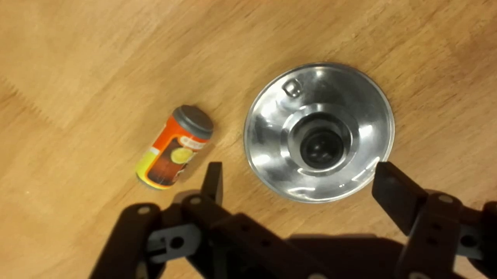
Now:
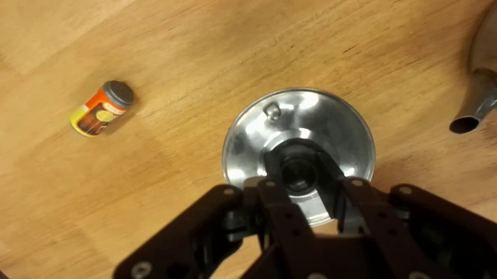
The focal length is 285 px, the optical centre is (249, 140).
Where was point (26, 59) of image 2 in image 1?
[66, 106]
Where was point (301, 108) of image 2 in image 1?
moved
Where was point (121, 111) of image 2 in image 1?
[201, 144]
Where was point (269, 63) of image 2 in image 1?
[396, 26]
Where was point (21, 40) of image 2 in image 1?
[57, 83]
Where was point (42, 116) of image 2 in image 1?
[97, 175]
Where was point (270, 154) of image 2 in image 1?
moved
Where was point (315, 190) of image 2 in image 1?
moved
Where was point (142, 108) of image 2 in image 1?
[224, 135]
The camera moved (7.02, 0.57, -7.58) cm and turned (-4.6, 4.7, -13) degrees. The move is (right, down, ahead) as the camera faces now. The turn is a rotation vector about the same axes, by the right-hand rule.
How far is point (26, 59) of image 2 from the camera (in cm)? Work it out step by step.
Match in image 1: (66, 106)
Lens distortion: small
Without the rotation = (66, 106) rotated by (4.6, -4.7, 13) degrees = (44, 33)
Parallax in y = 33 - 59 = -26 px
Pixels from centre = 33 - 140 = -107 px
Depth = (focal length * move down - pixels from centre * move ahead) / parallax = (285 * 0.57 - (-107) * (-7.58)) / (-26) = (162.45 - 811.06) / (-26) = -648.61 / (-26) = 24.9 cm
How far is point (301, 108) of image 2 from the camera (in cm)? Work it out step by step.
Match in image 1: it moved, so can't triangulate
Depth by eye ~ 16.2 cm
